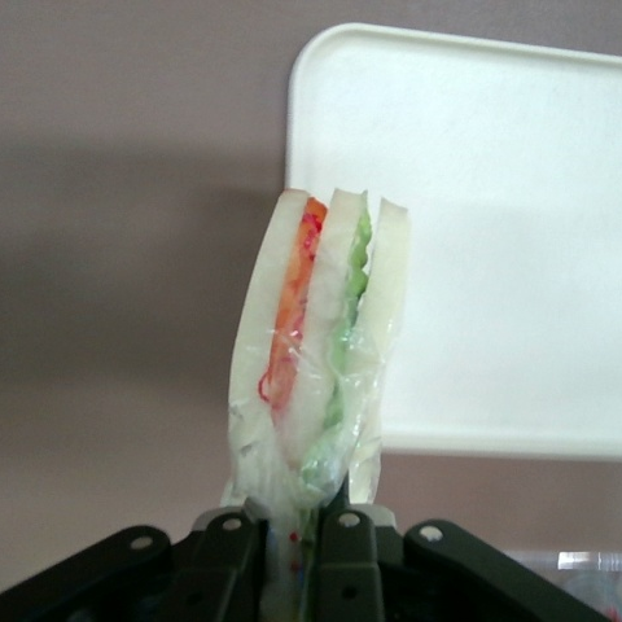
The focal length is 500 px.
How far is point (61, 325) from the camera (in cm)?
32.1
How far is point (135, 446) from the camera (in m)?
0.358
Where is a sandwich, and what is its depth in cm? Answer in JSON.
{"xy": [318, 350], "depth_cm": 13.0}
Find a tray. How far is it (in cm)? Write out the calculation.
Position in the image: (561, 233)
Edge pixels: (526, 455), (541, 48)
Size in the image = sqrt((541 - 526)^2 + (455 - 48)^2) = 407 px
Physical size: about 27.2 cm
Depth = focal length * physical size / size in the image = 500 * 27.2 / 407 = 33.4 cm
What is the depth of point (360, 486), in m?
0.139
